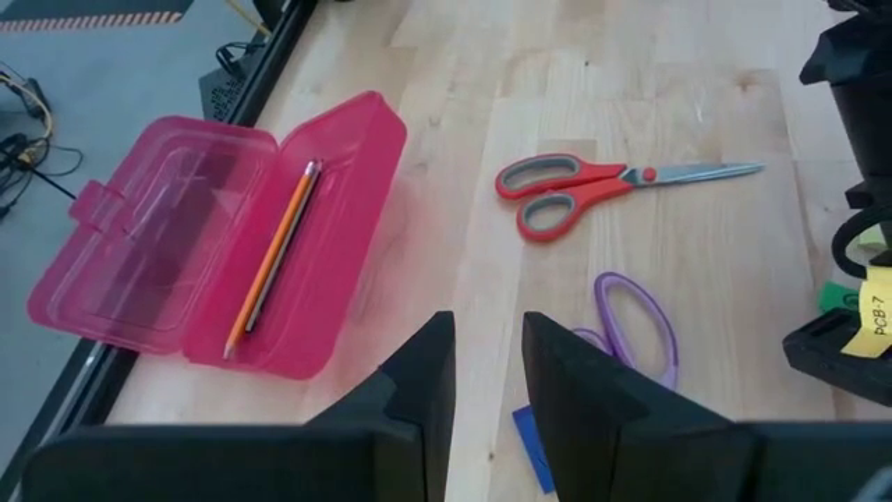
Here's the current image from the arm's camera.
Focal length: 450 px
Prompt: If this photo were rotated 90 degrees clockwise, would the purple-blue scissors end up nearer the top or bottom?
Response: Bottom.

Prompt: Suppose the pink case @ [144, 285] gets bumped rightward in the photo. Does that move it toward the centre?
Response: Yes.

